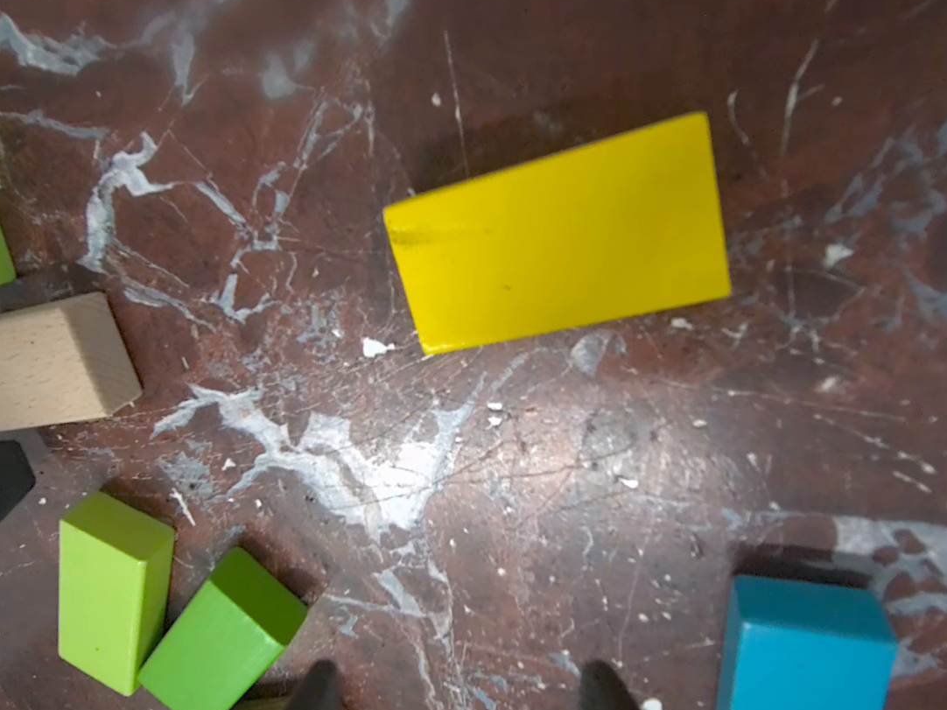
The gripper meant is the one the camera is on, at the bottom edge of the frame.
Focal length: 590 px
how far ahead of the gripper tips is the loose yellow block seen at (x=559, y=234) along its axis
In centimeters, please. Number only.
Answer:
4.4
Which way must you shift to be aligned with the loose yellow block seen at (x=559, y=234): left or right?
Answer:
right
